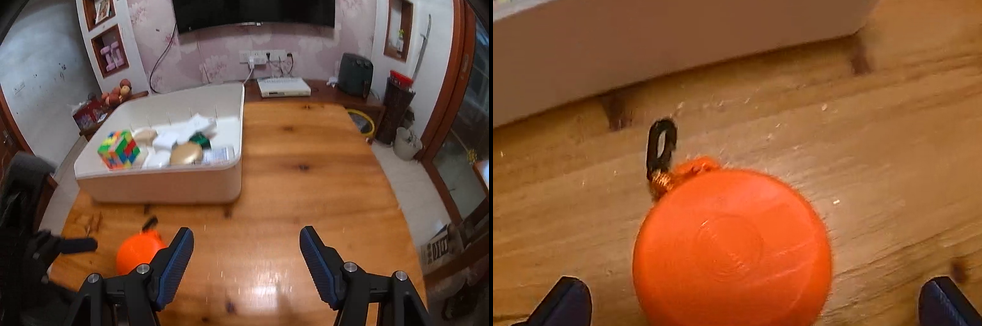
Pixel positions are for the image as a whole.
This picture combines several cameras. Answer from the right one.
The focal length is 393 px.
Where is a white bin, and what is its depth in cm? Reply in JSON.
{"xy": [623, 48], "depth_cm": 15.8}
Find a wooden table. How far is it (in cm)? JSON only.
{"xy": [943, 151], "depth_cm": 20.0}
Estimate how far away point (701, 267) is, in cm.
12.9
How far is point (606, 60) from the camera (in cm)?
16.3
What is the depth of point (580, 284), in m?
0.098
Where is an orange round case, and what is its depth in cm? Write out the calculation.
Pixel: (731, 256)
Edges: (634, 244), (833, 269)
Size in the image = √((833 − 634)² + (269 − 244)²) = 201 px
Real size ≈ 7.1 cm
Depth = focal length × real size / size in the image = 393 × 7.1 / 201 = 13.9 cm
